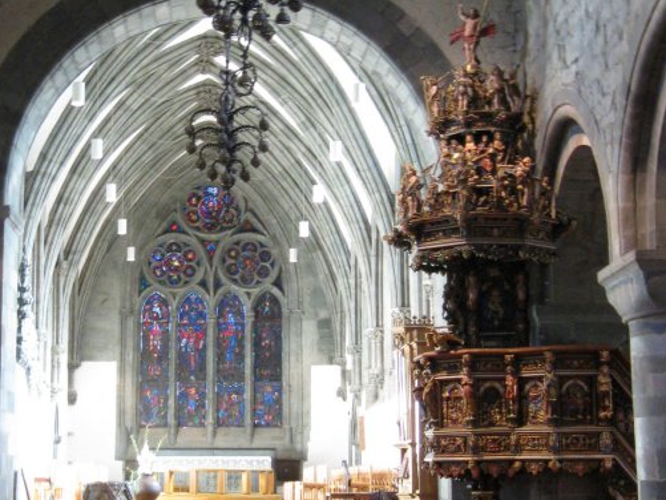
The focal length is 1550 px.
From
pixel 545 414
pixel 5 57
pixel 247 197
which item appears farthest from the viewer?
pixel 247 197

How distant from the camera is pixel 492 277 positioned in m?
15.1

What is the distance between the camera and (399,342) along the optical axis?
1797 cm

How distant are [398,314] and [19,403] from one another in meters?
6.15

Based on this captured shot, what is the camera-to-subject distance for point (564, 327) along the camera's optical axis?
15712mm

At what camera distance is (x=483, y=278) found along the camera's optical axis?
15.1 m

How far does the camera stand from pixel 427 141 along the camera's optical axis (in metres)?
18.4

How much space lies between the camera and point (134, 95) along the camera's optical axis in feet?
88.7

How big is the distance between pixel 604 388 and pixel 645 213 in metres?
2.00

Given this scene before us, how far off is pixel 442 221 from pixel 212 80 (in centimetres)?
1582

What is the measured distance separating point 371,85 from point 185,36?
19.0 ft

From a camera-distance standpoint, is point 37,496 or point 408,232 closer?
point 408,232

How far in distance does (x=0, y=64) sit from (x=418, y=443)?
6.66 m

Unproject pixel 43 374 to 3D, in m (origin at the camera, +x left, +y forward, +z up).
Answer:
(5.34, 28.42, -2.30)

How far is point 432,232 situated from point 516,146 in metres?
1.52

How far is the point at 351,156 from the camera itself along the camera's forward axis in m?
25.6

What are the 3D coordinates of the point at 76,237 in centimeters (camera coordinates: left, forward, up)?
(530, 3175, 25)

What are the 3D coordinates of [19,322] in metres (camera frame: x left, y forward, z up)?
(4.43, 21.72, -1.03)

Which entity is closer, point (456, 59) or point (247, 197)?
point (456, 59)

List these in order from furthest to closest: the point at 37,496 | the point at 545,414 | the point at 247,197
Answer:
the point at 247,197 > the point at 37,496 > the point at 545,414

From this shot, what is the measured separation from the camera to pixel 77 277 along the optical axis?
113 feet

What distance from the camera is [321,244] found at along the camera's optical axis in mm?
34928

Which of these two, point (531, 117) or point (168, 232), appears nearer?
point (531, 117)
